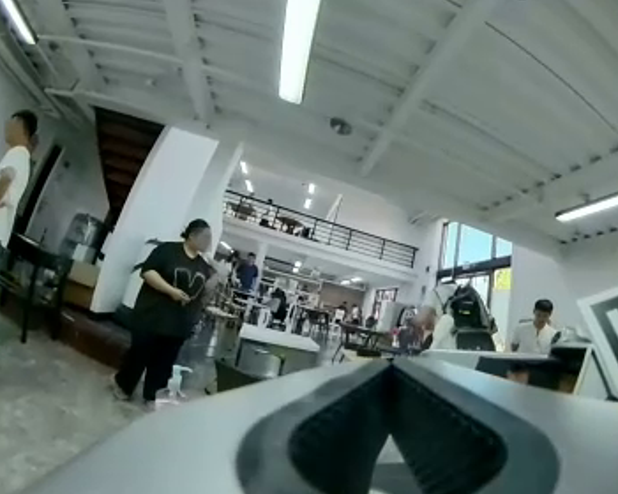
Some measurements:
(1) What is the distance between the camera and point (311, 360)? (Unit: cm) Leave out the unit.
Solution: 227.8
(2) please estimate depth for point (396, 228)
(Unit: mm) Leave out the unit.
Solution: 4359
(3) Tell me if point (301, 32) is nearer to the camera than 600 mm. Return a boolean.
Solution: False
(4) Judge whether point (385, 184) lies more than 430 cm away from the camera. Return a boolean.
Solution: False
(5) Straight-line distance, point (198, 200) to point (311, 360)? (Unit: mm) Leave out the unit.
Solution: 1873
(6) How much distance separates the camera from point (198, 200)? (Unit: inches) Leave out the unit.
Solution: 106.5
